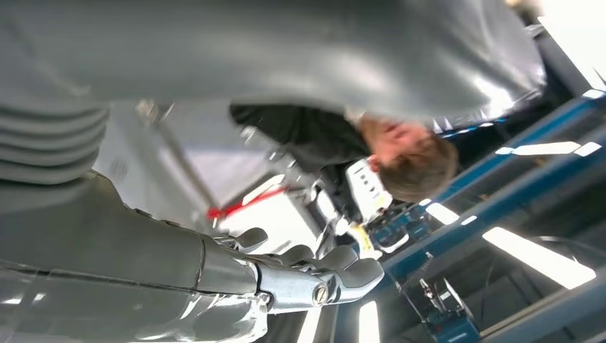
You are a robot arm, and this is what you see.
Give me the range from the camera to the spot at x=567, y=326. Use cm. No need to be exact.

approximately 177 cm

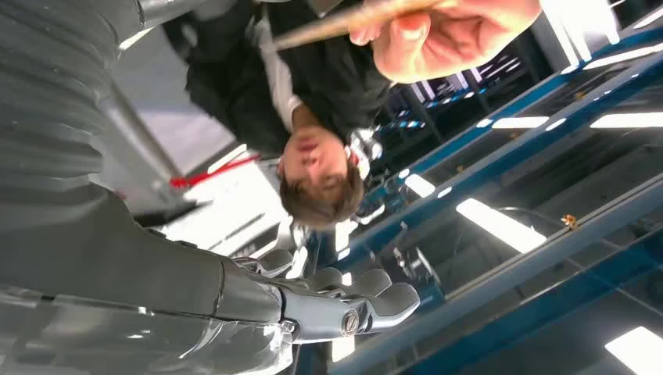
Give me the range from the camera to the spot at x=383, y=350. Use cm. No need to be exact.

approximately 241 cm

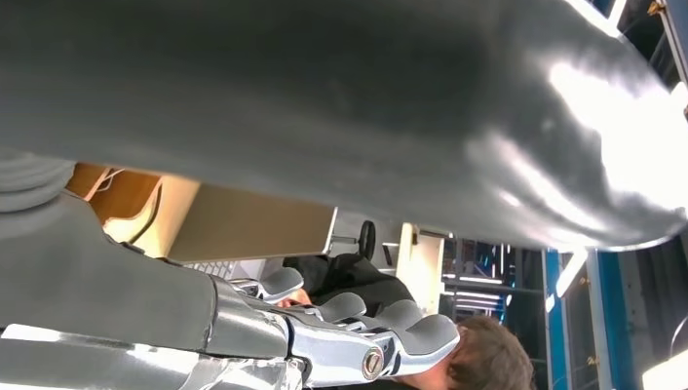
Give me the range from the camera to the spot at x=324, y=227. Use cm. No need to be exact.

approximately 42 cm

